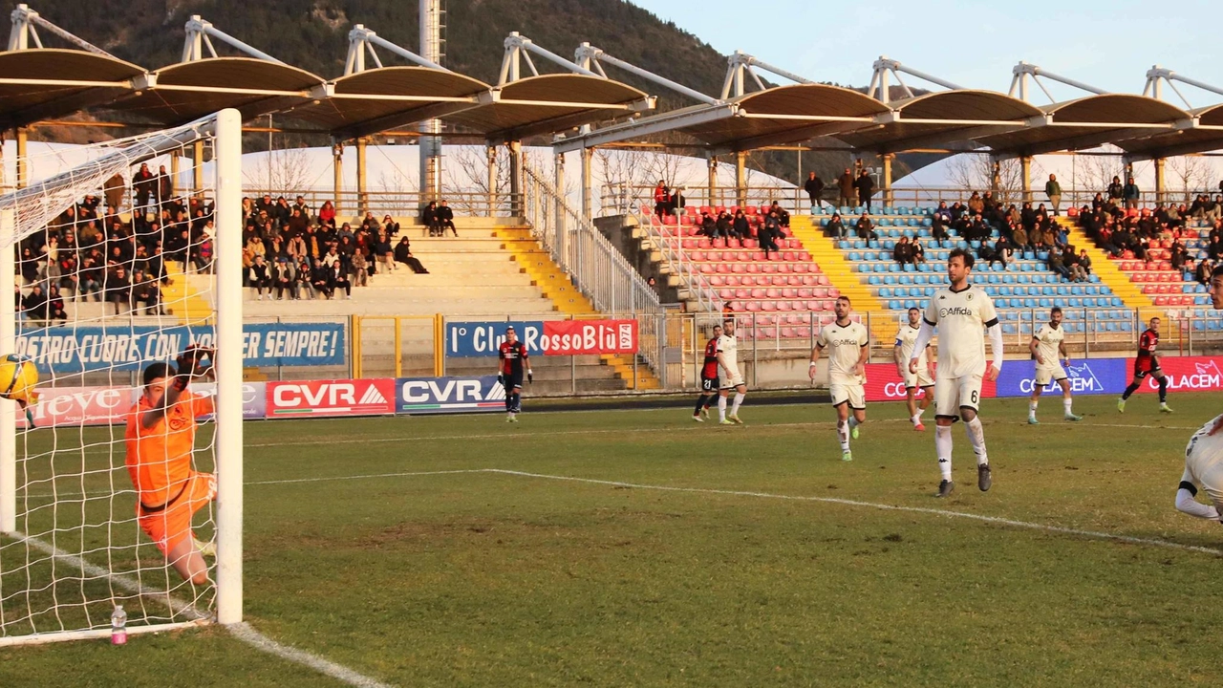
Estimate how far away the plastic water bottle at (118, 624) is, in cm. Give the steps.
Edges: (118, 604), (119, 645)
Physical span ~ 22.6 cm
Span in the image = sqrt((119 - 118)**2 + (645 - 604)**2) = 41 px
Focal length ~ 1390 px
Depth = focal length * physical span / span in the image = 1390 * 22.6 / 41 = 766.2 cm
